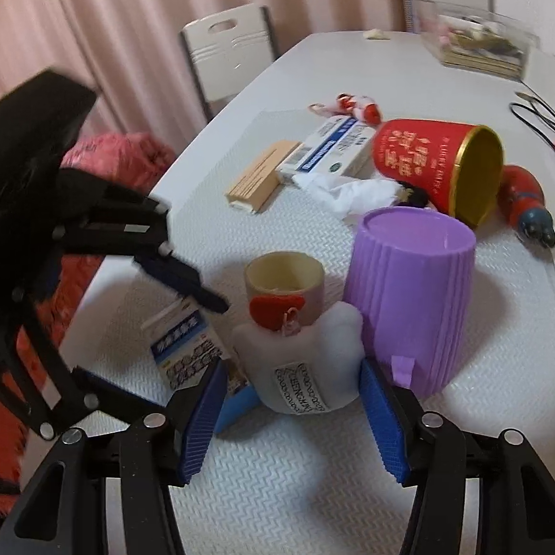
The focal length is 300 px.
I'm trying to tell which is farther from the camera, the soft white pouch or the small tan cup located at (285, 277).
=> The small tan cup is further.
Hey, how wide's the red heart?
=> Close to 2.0 cm.
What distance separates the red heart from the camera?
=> The depth is 12.3 cm.
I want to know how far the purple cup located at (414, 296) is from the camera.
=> Close to 10.0 cm.
